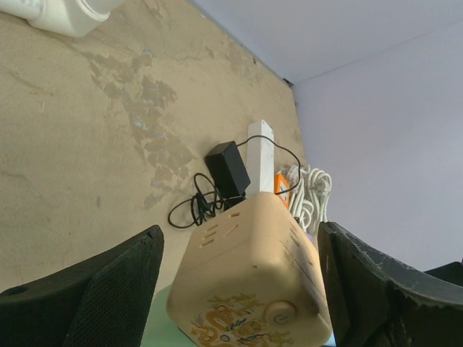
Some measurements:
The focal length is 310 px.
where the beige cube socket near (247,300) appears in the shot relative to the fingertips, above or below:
below
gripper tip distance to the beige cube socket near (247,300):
3.7 cm
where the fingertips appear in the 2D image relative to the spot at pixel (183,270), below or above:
above
